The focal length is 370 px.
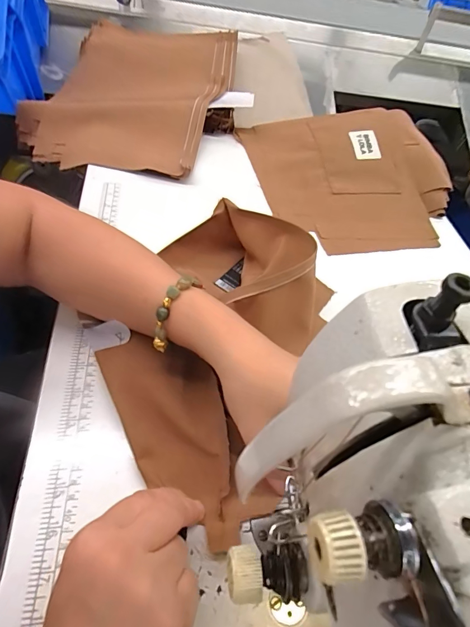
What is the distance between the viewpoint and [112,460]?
0.288m

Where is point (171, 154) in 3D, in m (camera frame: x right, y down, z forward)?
(-0.093, -0.232, 0.536)

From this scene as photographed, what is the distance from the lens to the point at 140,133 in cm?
56.2

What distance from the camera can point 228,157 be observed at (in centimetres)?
57.8

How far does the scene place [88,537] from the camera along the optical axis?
19.5 cm

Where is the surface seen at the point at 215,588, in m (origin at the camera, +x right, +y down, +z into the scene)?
(-0.013, 0.185, 0.248)

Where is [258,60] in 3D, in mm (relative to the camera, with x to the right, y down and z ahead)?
(52, -557, 810)

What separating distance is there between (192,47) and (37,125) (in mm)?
397

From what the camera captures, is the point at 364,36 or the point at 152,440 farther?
the point at 364,36

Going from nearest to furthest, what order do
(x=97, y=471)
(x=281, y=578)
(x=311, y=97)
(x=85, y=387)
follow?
(x=281, y=578) → (x=97, y=471) → (x=85, y=387) → (x=311, y=97)

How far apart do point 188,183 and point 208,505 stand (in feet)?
1.339

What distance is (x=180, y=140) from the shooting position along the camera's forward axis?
555mm

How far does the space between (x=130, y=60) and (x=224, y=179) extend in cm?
37.9

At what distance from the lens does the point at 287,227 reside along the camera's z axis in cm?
39.0

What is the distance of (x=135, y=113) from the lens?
0.583 m

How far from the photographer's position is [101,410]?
310 millimetres

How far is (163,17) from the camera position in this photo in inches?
31.34

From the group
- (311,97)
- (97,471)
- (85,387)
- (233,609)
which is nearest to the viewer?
(233,609)

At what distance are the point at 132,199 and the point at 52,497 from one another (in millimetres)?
412

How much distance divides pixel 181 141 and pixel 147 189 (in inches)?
3.76

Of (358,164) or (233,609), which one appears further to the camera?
(358,164)

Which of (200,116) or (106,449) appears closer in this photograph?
(106,449)

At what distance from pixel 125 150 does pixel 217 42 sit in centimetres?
39.9
